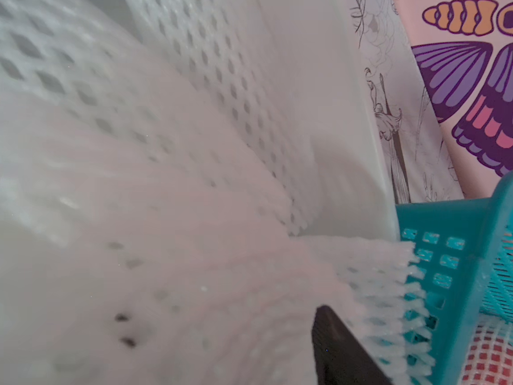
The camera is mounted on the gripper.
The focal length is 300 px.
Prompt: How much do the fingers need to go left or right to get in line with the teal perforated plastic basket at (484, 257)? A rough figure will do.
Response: right 12 cm

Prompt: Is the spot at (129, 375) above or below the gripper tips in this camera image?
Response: below

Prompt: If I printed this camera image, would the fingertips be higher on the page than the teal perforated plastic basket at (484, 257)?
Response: no

